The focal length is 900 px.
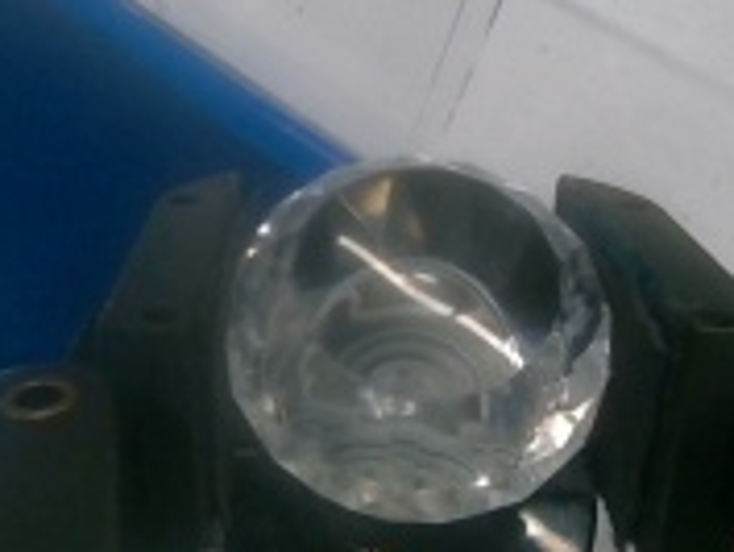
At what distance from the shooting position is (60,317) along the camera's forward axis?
0.463 feet

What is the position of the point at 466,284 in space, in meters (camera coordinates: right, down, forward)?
(0.009, 0.001, 0.086)

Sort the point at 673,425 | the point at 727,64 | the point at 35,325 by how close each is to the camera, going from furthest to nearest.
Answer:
the point at 727,64
the point at 35,325
the point at 673,425

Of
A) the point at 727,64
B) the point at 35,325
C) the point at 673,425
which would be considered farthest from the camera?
the point at 727,64

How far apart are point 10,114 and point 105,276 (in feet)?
0.138

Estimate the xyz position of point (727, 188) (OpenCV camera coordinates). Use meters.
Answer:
(0.069, -0.017, 0.175)

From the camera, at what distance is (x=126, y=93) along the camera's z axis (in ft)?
0.542

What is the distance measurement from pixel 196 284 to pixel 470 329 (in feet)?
0.084

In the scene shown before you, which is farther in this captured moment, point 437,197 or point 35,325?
point 35,325

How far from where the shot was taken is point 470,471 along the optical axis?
79 mm

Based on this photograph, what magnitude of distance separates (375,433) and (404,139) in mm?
108

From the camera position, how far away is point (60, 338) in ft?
0.458

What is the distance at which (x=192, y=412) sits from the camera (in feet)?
0.253

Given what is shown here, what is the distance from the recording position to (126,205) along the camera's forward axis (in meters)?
0.153

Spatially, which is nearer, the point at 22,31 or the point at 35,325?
the point at 35,325

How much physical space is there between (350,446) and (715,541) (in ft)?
0.113

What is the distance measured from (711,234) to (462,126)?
0.051 meters

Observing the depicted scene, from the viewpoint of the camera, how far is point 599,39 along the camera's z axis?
19.5 centimetres

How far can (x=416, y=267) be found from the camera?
8.7cm

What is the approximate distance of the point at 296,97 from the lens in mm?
185

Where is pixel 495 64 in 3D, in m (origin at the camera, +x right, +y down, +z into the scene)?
(0.027, -0.045, 0.191)

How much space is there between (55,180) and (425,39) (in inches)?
3.36

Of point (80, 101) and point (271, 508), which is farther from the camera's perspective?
point (80, 101)
